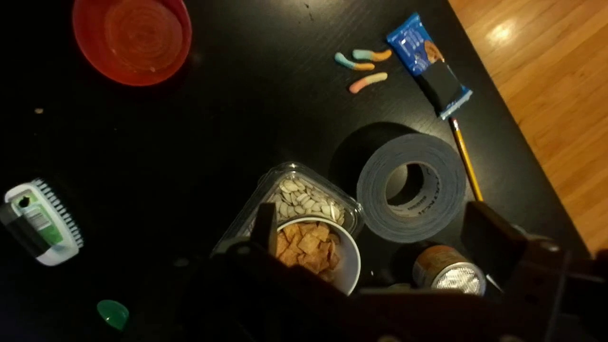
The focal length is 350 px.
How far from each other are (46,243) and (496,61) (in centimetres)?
143.3

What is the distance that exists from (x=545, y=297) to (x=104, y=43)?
18.52 inches

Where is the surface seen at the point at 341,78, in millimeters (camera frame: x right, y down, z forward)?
(48, -128, 472)

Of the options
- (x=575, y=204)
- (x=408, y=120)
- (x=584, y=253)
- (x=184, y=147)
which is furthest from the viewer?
(x=575, y=204)

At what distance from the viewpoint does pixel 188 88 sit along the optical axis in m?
0.448

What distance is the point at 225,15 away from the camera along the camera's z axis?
0.434 meters

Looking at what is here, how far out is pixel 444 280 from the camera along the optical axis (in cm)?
49.5

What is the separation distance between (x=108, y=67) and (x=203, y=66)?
10.6 cm

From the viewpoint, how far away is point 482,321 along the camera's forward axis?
8.4 cm

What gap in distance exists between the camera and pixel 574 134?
1.418 m

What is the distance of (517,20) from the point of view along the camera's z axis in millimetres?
1262

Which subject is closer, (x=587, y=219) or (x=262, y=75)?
(x=262, y=75)

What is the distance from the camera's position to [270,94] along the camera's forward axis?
0.463 metres

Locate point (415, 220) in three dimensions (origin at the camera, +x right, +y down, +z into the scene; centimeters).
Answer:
(15.2, 6.6, 48.3)

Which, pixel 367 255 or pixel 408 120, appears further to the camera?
pixel 367 255

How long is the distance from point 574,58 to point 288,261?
1508 mm

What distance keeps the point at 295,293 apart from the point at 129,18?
444mm

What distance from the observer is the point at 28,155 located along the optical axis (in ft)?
1.448

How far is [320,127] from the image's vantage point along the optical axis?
18.99 inches

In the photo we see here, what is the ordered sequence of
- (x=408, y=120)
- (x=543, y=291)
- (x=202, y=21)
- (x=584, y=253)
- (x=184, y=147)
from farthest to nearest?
(x=584, y=253), (x=408, y=120), (x=184, y=147), (x=202, y=21), (x=543, y=291)

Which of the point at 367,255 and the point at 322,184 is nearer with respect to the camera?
the point at 322,184

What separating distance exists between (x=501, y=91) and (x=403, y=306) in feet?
4.825

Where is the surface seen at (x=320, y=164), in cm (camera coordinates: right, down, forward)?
(2.1, -1.2, 49.4)
